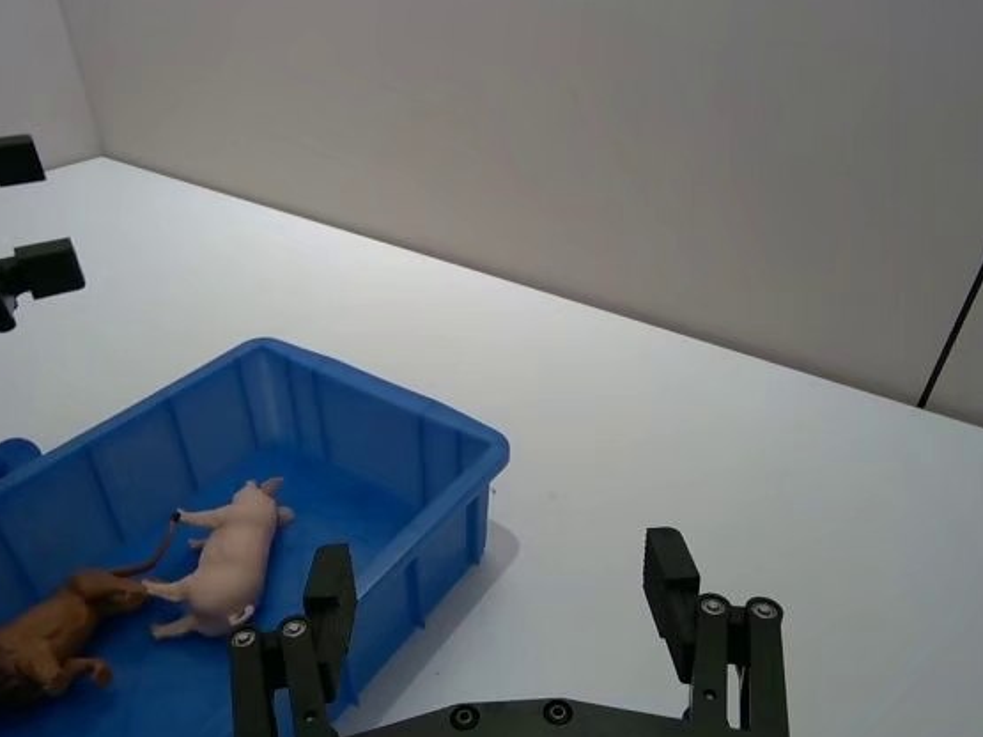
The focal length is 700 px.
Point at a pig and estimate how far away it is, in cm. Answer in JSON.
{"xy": [220, 594], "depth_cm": 31.3}
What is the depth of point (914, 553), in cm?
37.3
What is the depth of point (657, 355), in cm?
52.8
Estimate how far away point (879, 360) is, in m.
0.484
